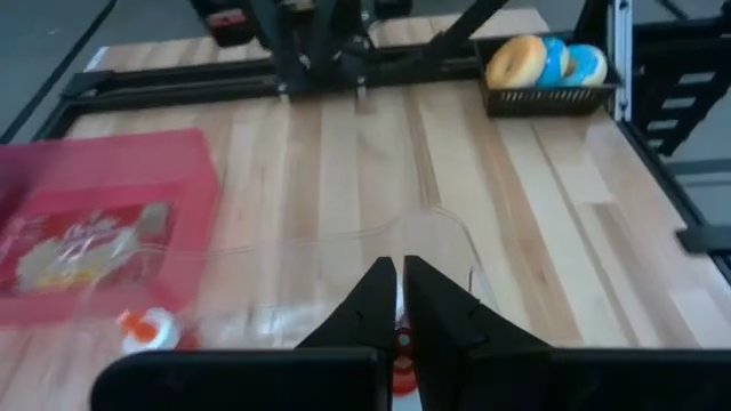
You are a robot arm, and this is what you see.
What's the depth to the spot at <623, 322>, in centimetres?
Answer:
30.7 centimetres
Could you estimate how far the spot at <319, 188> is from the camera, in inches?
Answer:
16.5 inches
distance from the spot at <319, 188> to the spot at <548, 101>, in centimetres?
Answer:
29.1 centimetres
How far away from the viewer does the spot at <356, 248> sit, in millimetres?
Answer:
368 millimetres
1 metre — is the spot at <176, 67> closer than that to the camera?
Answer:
yes
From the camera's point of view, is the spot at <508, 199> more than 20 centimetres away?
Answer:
yes
